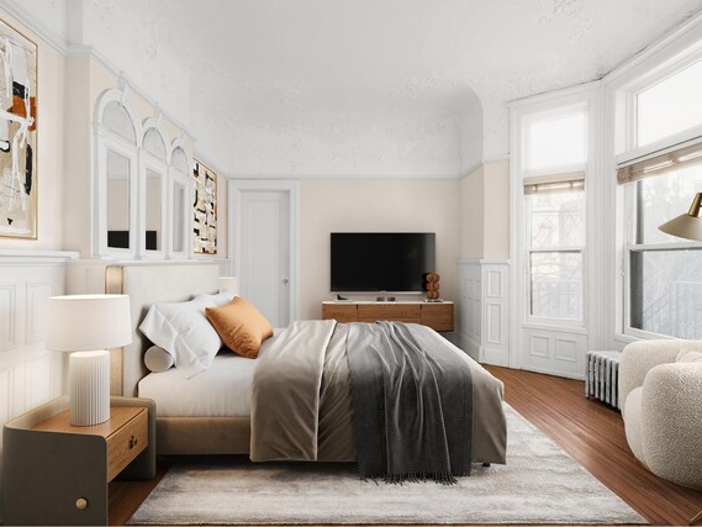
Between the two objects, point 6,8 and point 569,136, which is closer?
point 6,8

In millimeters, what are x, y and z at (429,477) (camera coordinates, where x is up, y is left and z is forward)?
(-1105, -408, 2110)

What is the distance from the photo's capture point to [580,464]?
230 cm

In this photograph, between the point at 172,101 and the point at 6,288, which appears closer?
the point at 6,288

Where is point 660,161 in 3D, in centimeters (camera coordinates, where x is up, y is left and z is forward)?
(82, -247, 326)

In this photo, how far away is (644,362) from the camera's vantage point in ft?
7.95

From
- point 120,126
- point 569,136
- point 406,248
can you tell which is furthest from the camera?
point 406,248

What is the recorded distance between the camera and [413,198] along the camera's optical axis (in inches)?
214

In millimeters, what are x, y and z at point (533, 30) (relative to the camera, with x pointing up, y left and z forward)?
(1871, -1464, 3271)

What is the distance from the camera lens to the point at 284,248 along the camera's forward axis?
5527mm

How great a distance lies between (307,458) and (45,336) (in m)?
1.48

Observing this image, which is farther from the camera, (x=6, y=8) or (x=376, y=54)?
(x=376, y=54)

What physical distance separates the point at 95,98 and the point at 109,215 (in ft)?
2.27

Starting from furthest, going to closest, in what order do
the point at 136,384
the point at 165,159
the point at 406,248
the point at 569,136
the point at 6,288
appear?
the point at 406,248, the point at 569,136, the point at 165,159, the point at 136,384, the point at 6,288

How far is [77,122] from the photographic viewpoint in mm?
2317

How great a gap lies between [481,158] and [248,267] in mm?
3251

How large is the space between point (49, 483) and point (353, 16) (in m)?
3.38

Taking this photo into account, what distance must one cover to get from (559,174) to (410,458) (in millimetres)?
3394

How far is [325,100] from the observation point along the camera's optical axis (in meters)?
4.69

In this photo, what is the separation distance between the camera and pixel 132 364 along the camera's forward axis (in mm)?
2194

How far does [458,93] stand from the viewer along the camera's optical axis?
177 inches

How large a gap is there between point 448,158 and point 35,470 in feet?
16.6

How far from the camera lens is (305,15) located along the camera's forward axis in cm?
309
